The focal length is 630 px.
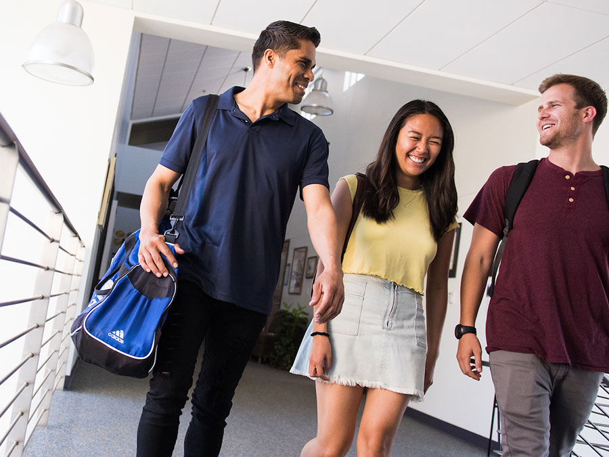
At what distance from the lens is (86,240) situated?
449 centimetres

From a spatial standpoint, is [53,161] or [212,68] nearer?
[53,161]

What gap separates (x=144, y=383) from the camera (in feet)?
17.0

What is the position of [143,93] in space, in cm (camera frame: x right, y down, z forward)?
(-267, -224, 1038)

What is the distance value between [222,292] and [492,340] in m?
0.79

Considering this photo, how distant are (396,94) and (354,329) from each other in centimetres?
662

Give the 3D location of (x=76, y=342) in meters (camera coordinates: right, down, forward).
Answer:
(-0.54, 0.27, 1.49)

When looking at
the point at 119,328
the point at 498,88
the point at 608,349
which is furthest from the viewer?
the point at 498,88

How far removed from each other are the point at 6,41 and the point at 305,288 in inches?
271

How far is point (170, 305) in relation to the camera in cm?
151

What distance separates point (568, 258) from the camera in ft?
5.80

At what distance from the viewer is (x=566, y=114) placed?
1951 millimetres

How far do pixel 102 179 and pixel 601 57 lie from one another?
3614mm

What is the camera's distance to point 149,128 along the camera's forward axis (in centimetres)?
1431

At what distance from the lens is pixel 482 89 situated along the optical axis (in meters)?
5.17

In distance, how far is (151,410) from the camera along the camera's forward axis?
1.57 metres

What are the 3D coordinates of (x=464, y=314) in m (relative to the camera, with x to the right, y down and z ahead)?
(0.49, 0.26, 1.92)

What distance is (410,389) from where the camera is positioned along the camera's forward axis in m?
1.77

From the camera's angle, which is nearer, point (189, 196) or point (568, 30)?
point (189, 196)

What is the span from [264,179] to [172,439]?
2.37 ft

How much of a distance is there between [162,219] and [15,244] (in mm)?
4481

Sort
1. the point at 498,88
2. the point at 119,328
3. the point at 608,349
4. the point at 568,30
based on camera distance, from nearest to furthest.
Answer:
1. the point at 119,328
2. the point at 608,349
3. the point at 568,30
4. the point at 498,88
